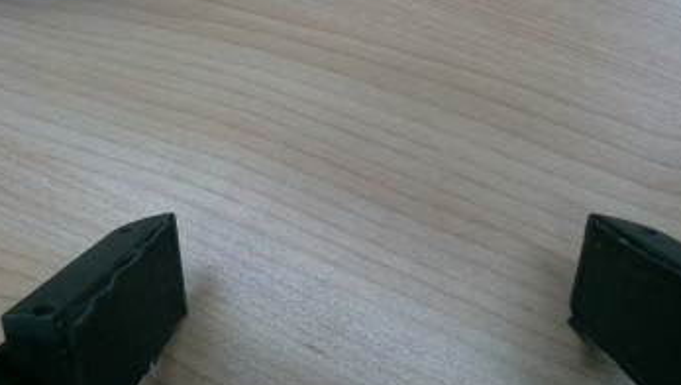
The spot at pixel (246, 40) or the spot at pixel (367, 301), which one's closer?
the spot at pixel (367, 301)
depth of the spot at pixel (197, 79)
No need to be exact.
0.13 m
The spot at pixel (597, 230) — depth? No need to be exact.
0.08 m
